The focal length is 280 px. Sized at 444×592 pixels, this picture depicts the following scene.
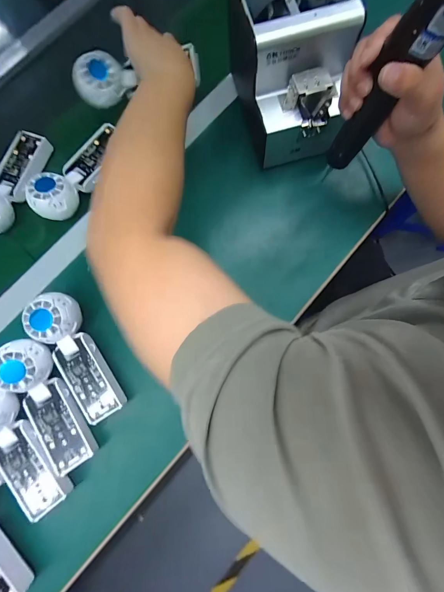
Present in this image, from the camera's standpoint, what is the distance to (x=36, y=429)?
1.184ft

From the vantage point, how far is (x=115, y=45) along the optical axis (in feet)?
1.214

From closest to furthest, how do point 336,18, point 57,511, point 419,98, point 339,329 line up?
point 339,329
point 419,98
point 336,18
point 57,511

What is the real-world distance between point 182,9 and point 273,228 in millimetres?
604

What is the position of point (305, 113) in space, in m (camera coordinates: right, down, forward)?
(0.108, -0.232, 0.339)

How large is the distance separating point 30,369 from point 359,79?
18.98 inches

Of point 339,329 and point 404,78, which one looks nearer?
point 339,329

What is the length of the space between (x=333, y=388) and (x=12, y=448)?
40.9cm

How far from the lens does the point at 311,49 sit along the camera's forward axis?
1.010 ft

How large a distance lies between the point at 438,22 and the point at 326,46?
0.145 metres

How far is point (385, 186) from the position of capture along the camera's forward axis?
0.414m

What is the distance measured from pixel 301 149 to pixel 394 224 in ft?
0.613

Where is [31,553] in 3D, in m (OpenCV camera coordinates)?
(-0.231, 0.315, 0.363)

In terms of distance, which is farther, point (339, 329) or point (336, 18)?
point (336, 18)

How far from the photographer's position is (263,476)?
12.7cm

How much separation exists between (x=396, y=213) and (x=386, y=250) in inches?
2.28

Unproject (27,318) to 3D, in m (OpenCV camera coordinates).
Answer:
(-0.233, 0.026, 0.348)

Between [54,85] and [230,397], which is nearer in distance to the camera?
[230,397]

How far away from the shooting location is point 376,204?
0.418m

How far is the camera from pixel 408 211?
40.2 cm

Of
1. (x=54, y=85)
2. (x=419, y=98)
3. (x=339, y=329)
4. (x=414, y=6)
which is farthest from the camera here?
(x=54, y=85)

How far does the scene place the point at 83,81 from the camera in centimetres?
38.9

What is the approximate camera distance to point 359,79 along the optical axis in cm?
25.9
